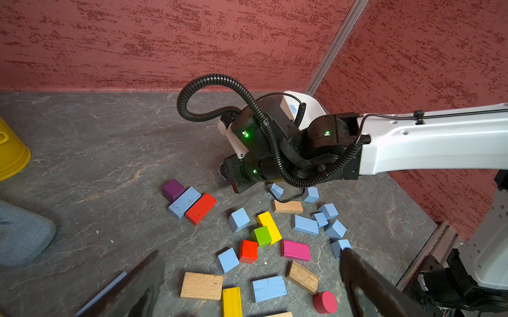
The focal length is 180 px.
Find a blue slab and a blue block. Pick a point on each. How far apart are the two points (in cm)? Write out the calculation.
Blue slab: at (304, 225), depth ≈ 41.3 cm
Blue block: at (268, 288), depth ≈ 31.1 cm
Difference across the image ≈ 11.4 cm
Depth difference = 41.3 - 31.1 = 10.2 cm
Total distance = √(difference across the image² + depth difference²) = √(11.4² + 10.2²) = 15.3 cm
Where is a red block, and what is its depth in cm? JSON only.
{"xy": [203, 205], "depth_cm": 36.5}
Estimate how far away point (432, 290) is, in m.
0.387
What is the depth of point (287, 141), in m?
0.231
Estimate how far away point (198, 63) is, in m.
0.566
